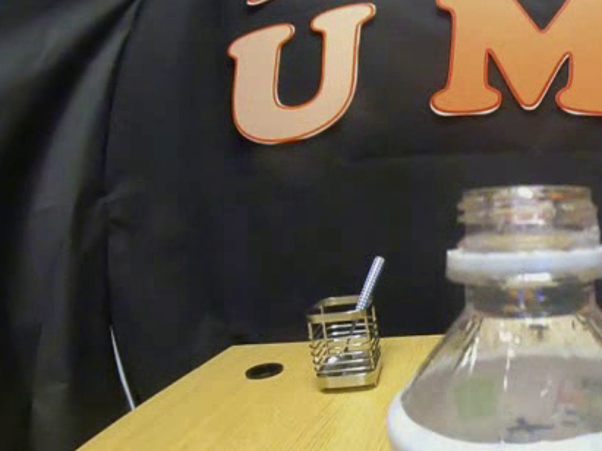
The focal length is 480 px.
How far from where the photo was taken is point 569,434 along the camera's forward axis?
0.061 meters

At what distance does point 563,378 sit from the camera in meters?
0.069

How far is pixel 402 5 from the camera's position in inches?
29.68

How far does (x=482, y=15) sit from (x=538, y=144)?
0.284 m

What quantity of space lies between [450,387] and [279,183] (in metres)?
0.740

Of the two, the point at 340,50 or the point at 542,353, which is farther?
the point at 340,50

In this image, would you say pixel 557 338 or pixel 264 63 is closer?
pixel 557 338

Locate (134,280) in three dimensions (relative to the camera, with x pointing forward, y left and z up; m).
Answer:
(0.915, 0.341, -0.091)

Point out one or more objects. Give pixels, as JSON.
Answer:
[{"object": "small wire holder", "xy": [344, 341]}]

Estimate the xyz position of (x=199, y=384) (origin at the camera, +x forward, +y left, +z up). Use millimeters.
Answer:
(550, 134, -199)

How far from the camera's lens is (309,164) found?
0.788 meters

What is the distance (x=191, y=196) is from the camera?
87.2 cm

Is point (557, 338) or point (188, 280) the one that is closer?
point (557, 338)

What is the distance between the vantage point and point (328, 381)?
17.89 inches

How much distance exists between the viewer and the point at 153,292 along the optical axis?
0.899m

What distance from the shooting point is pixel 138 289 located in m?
0.911

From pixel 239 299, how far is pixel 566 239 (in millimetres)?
785

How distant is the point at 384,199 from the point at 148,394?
2.082 feet
